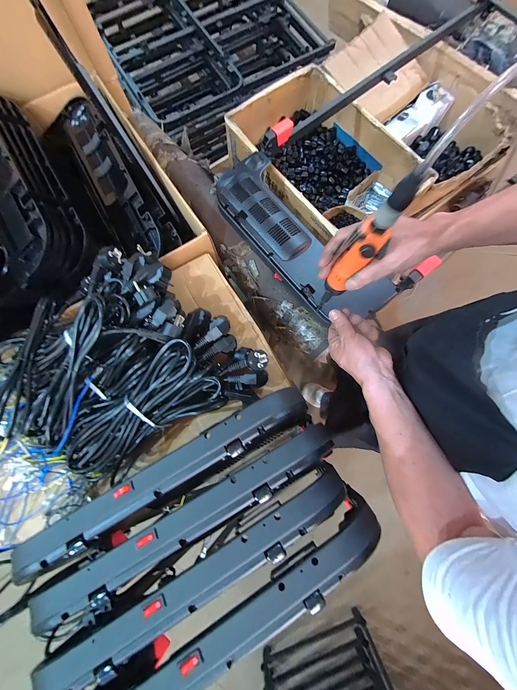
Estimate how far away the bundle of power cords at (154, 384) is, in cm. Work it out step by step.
Opposite edges: (67, 463), (264, 352)
Actual size ≈ 39.0 cm
Apparent size = √((264 − 67)² + (463 − 352)²) = 226 px
Focal length ≈ 240 px
Distance from the camera = focal length × actual size / apparent size = 240 × 39.0 / 226 = 41.4 cm
